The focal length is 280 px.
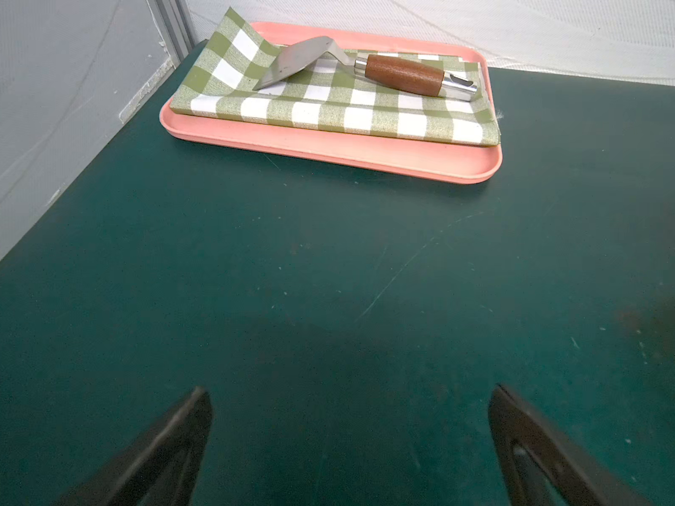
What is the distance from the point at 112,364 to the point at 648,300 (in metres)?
0.323

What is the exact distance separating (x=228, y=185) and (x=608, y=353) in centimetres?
27.5

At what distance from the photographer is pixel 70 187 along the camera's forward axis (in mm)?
239

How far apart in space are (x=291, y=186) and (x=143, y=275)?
0.382 ft

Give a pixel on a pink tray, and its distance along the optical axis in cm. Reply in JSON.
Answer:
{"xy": [342, 153], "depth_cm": 23.4}

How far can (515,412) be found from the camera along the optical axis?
0.081 meters

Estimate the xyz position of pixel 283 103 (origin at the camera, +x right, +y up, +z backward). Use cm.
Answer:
(-4.7, 12.4, -25.0)

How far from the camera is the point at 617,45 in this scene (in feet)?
0.980

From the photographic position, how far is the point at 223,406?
14.7 centimetres

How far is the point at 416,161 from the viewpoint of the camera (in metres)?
0.227

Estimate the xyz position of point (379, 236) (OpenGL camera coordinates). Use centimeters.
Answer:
(3.0, 1.1, -20.1)

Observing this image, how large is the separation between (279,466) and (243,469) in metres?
0.016

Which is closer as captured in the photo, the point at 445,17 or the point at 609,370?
the point at 609,370

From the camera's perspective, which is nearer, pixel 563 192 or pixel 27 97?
pixel 563 192

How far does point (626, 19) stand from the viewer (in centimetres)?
28.7

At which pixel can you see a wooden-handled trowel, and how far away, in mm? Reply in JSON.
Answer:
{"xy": [403, 74], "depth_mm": 274}

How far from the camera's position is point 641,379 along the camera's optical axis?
0.149 meters

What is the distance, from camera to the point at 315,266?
0.624 feet

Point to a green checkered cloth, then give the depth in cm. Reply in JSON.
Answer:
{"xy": [342, 113], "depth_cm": 23.7}

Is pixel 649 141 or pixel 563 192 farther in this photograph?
pixel 649 141
